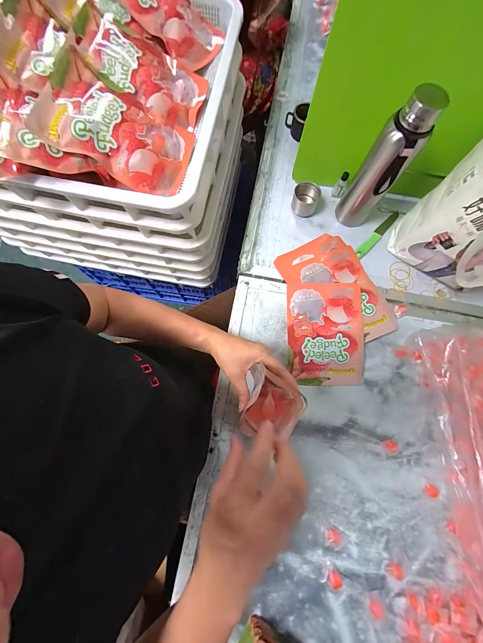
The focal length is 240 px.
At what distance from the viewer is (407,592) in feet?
1.40

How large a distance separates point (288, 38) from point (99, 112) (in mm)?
719

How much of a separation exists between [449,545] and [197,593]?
0.50m

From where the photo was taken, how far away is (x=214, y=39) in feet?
1.66

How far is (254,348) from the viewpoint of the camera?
0.38 m

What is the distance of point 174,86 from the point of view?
1.463 feet

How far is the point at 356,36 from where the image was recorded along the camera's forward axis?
0.36m

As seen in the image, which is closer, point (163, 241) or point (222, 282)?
point (163, 241)

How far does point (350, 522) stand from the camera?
45.6 cm

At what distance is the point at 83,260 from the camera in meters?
0.72

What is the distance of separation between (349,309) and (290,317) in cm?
12.5

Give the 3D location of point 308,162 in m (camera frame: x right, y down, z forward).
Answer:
(0.156, -0.370, 0.570)

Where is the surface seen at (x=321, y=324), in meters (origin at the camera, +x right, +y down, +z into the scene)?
(0.170, 0.006, 0.521)

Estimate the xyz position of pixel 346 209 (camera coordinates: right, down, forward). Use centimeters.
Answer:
(24.8, -26.4, 57.6)

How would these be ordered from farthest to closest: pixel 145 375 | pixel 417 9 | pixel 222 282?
pixel 222 282
pixel 417 9
pixel 145 375

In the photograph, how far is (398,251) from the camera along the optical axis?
56.1 centimetres

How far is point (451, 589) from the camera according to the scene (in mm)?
431

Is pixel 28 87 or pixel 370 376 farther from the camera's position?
pixel 370 376

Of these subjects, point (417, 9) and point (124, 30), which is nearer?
point (417, 9)

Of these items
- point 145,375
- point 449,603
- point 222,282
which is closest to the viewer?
point 145,375

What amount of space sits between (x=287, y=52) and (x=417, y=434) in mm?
1066

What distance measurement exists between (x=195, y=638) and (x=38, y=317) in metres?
0.33

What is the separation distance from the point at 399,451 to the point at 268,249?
1.668ft
